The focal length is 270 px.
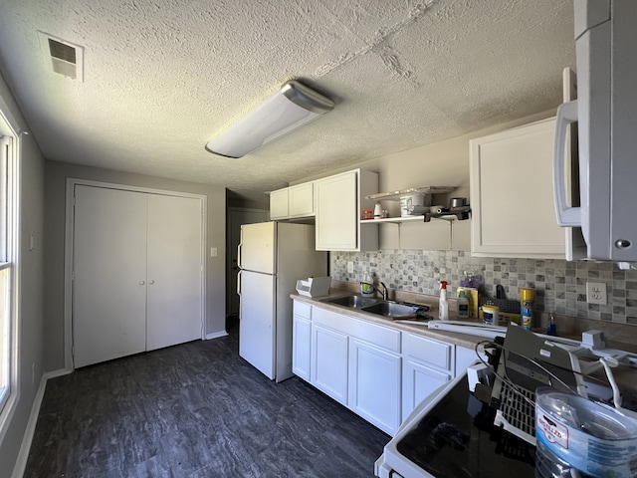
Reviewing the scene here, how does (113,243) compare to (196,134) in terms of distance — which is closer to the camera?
(196,134)

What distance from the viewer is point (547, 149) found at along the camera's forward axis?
141 centimetres

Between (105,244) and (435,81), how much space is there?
351 centimetres

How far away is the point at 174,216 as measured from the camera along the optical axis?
137 inches

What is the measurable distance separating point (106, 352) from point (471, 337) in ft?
11.9

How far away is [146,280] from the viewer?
327 centimetres

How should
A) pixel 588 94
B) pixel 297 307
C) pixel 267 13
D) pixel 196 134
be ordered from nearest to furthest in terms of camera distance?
1. pixel 588 94
2. pixel 267 13
3. pixel 196 134
4. pixel 297 307

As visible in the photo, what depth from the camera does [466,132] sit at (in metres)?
1.99

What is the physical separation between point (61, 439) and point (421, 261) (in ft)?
9.69

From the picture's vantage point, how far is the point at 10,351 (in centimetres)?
156

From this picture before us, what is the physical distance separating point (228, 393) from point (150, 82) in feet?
8.05

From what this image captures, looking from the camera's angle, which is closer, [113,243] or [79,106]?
[79,106]

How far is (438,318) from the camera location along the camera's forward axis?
192 cm

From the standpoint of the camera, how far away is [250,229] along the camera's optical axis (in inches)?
120

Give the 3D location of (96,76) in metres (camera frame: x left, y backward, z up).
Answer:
(1.10, -1.33, 0.80)

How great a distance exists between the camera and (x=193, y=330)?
363cm

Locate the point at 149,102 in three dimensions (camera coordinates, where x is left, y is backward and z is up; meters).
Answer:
(0.98, -1.57, 0.80)

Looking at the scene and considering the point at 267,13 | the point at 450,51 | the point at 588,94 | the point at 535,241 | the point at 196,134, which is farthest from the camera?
the point at 196,134

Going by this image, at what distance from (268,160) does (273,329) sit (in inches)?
65.4

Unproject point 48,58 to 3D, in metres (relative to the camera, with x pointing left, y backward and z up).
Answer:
(1.20, -1.20, 0.81)

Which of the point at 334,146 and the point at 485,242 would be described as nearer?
the point at 485,242

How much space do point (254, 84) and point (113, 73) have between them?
67cm

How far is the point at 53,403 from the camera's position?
2.28 m
